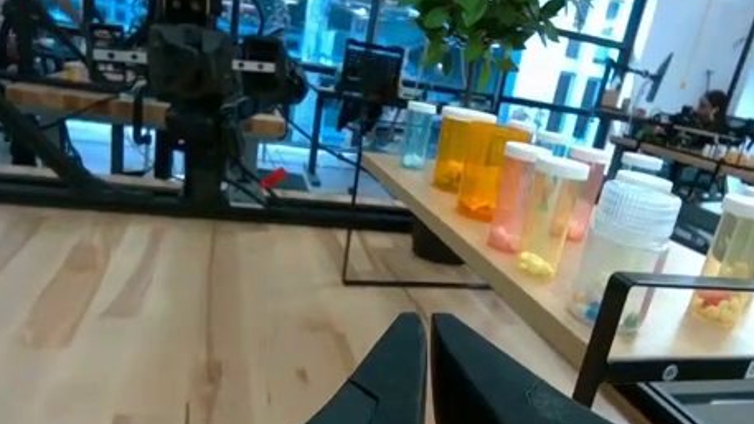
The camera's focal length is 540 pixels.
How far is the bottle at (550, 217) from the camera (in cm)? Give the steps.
Real size: about 2.3 cm
Endpoints: (526, 209), (568, 223)
Size in pixels = sqrt((568 - 526)^2 + (223 - 209)^2) = 44 px
Distance = focal length * real size / size in pixels = 540 * 2.3 / 44 = 28.2 cm
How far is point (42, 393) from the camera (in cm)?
34.9
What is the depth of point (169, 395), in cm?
37.0
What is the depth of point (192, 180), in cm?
70.8
